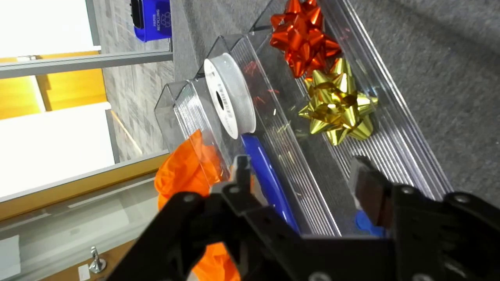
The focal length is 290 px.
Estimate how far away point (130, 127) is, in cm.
375.5
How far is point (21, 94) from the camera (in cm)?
316.4
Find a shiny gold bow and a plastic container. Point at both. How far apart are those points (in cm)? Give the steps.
Shiny gold bow: pixel (339, 107), depth: about 23.7 cm
Plastic container: pixel (151, 18), depth: about 151.0 cm
Gap in the image plane: about 86.0 cm
Depth gap = 151.0 - 23.7 = 127.3 cm
Distance = sqrt(gap in the image plane^2 + depth gap^2) = sqrt(86.0^2 + 127.3^2) = 153.6 cm
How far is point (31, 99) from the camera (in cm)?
325.5
